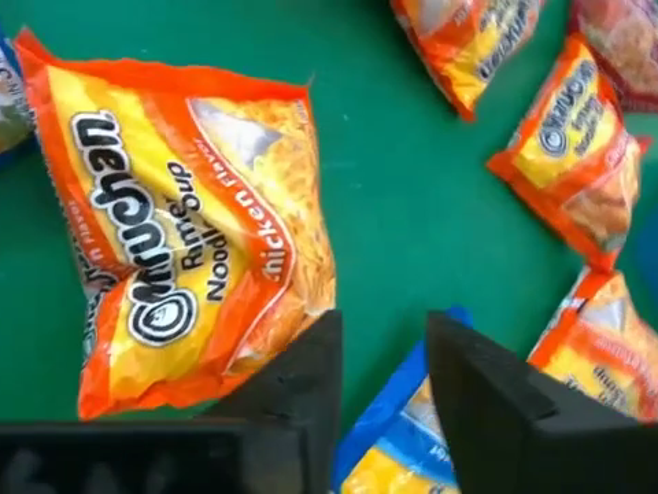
In the wrist cam, what up/down offset separates the end effector's pointing axis from the blue-and-yellow packet at (396, 439)?
Down 0.097 m.
left/right distance from the fingertips to the blue-and-yellow packet at (396, 439)
Right 0.014 m.
does the orange packet at (191, 261) fall within 0.03 m of gripper tips
No.
what is distance of the blue-and-yellow packet at (396, 439) to the camera
~0.205 m.
